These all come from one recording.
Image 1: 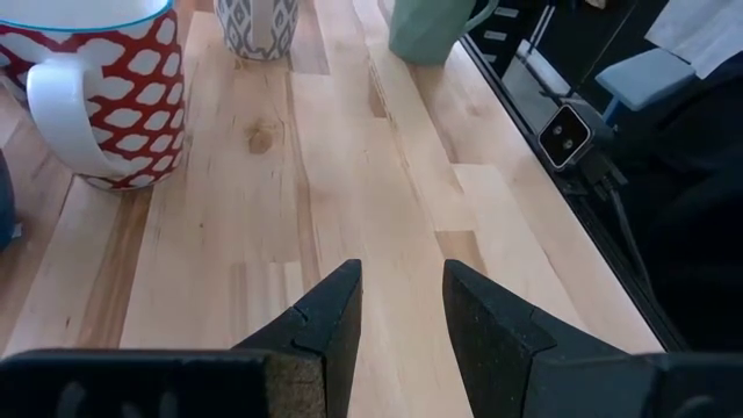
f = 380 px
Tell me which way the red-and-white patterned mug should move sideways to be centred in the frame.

right

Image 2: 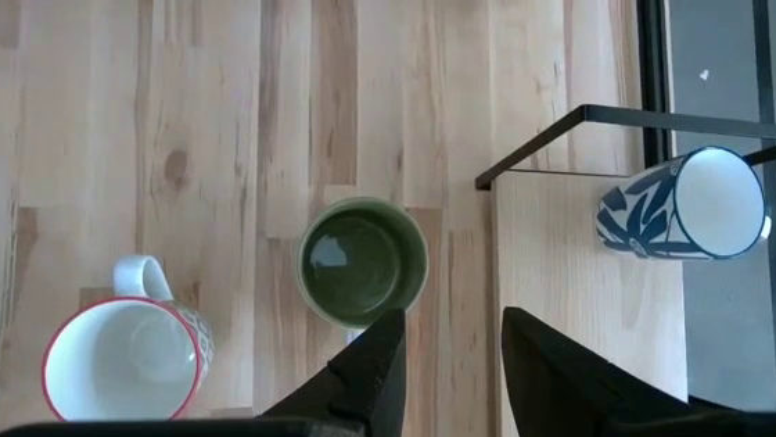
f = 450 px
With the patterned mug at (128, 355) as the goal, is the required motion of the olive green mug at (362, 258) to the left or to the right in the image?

left

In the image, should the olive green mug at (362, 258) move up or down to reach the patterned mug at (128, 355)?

down

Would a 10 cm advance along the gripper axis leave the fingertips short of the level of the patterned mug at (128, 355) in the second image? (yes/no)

Yes.

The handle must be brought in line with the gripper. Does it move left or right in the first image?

right

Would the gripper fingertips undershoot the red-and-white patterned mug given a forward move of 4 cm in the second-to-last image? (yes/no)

Yes.

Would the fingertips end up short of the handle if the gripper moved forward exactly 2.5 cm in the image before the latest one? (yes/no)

Yes.

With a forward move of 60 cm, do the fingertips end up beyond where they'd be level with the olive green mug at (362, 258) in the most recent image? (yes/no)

Yes.

